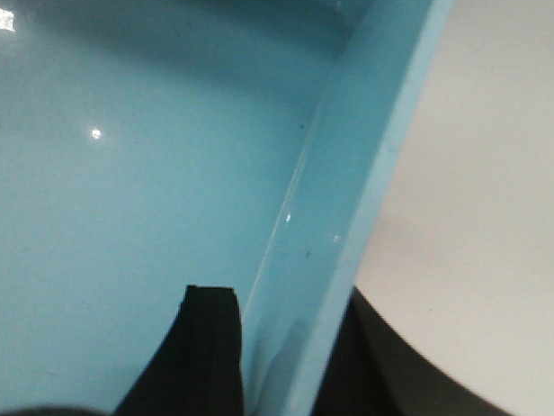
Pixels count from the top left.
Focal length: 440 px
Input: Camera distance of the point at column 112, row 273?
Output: 0.190 metres
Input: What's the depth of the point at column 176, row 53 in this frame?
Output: 0.188 metres
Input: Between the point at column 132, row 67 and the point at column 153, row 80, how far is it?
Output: 0.010 metres
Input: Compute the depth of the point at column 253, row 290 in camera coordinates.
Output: 0.177 metres
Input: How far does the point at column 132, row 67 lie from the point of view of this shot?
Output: 0.190 metres
